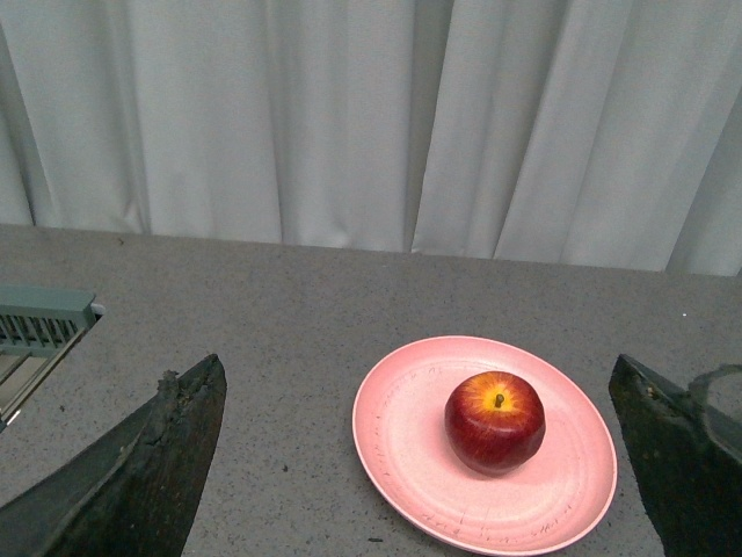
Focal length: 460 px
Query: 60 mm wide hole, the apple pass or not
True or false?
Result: False
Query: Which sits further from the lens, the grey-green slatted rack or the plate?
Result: The grey-green slatted rack
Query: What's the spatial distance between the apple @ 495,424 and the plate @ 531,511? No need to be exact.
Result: 79 mm
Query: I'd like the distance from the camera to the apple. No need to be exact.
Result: 355 mm
